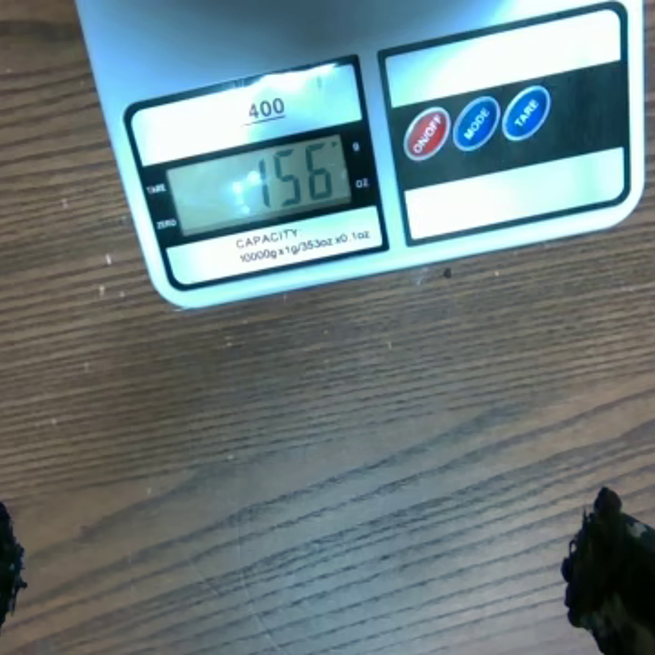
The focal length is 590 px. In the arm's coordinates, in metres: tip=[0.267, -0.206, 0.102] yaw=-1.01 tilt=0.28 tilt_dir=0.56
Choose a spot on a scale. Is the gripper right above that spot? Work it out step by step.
Scale: pixel (361, 137)
Spot straight below the gripper: (306, 370)
Error right in the image ≈ 0.016 m
Error up in the image ≈ 0.074 m
Image right, in the arm's axes = (cos(yaw), sin(yaw)) = (cos(-1.01), sin(-1.01)) = (0.532, -0.847)
Image up, in the arm's axes = (-sin(yaw), cos(yaw)) = (0.847, 0.532)
Move = error right × image right + error up × image up = 0.016 × (0.532, -0.847) + 0.074 × (0.847, 0.532) = (0.071, 0.026) m
Target = tip + move = (0.267, -0.206) + (0.071, 0.026) = (0.338, -0.180) m
Distance to move = √(0.071² + 0.026²) = 0.076 m
Lined up (within 0.02 m)? 0.076 ≥ 0.02, so no
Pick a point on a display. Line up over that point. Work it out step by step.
Display: pixel (275, 182)
Spot straight below the gripper: (306, 370)
Error right in the image ≈ -0.010 m
Error up in the image ≈ 0.062 m
Image right, in the arm's axes = (cos(yaw), sin(yaw)) = (cos(-1.01), sin(-1.01)) = (0.532, -0.847)
Image up, in the arm's axes = (-sin(yaw), cos(yaw)) = (0.847, 0.532)
Move = error right × image right + error up × image up = -0.010 × (0.532, -0.847) + 0.062 × (0.847, 0.532) = (0.047, 0.041) m
Target = tip + move = (0.267, -0.206) + (0.047, 0.041) = (0.314, -0.165) m
Distance to move = √(0.047² + 0.041²) = 0.062 m
Already lined up (within 0.02 m)? 0.062 ≥ 0.02, so no
